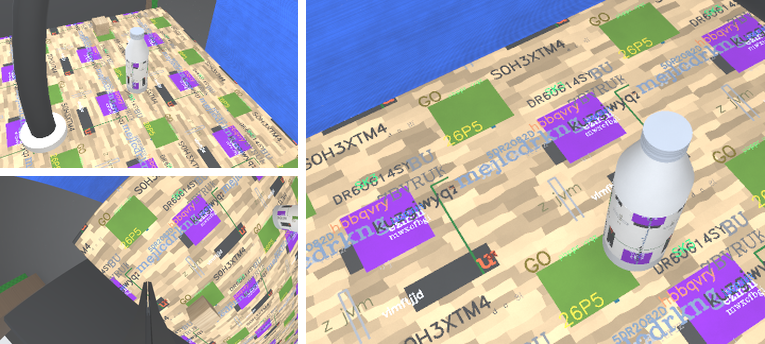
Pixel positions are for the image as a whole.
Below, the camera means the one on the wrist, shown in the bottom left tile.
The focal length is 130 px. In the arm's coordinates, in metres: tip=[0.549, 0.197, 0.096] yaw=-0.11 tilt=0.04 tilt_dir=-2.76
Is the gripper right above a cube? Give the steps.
Cube: pixel (202, 314)
Going straight down, the gripper lands at: (149, 263)
Gap right in the picture ≈ 0.088 m
Gap up in the picture ≈ -0.075 m
Picture right, in the arm's axes = (cos(yaw), sin(yaw)) = (cos(-0.11), sin(-0.11)) = (0.994, -0.110)
Picture up, in the arm's axes = (-sin(yaw), cos(yaw)) = (0.110, 0.994)
Move = gap right · picture right + gap up · picture up = 0.088 · (0.994, -0.110) + (-0.075) · (0.110, 0.994) = (0.079, -0.084) m
New position = tip + move = (0.549, 0.197) + (0.079, -0.084) = (0.628, 0.113) m
Distance to move = √(0.079² + (-0.084)²) = 0.115 m
Lined up (within 0.02 m)? 0.115 ≥ 0.02, so no
